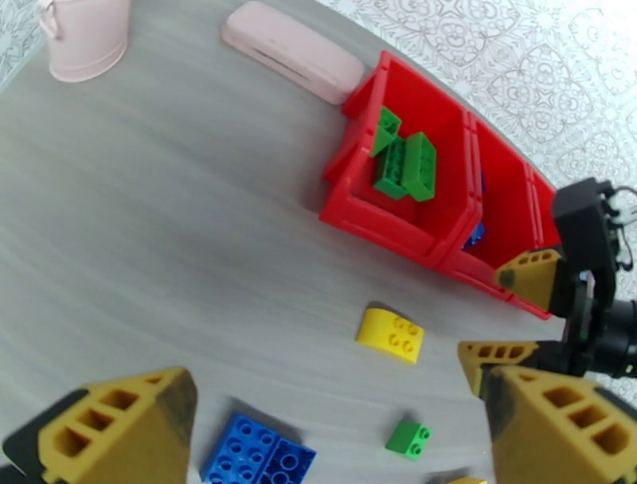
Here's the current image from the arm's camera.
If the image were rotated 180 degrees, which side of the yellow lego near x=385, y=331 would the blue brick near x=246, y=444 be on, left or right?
right
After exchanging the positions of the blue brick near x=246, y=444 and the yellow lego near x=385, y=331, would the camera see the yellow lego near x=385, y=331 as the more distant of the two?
no
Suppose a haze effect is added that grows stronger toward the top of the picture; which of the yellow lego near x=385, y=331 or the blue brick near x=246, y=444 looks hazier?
the yellow lego
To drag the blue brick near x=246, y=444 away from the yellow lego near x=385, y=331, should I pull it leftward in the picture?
yes
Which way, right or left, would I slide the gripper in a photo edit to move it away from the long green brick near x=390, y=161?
left
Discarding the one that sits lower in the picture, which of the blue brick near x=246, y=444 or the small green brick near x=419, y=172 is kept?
the small green brick
